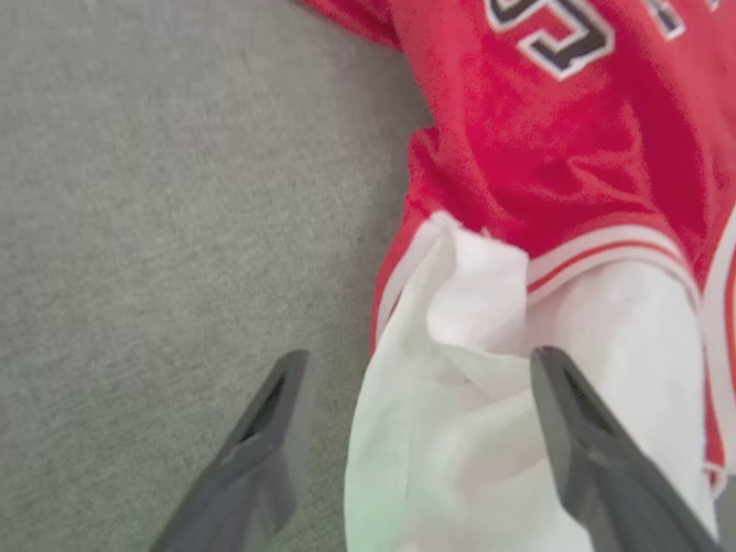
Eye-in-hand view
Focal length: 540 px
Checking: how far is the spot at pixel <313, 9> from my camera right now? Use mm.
209mm

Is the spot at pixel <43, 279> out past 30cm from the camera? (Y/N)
N

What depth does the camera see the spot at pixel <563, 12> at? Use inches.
6.4in

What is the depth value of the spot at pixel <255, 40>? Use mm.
199mm

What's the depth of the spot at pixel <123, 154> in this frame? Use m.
0.174m

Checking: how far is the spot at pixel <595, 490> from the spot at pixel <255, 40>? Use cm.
18.6cm

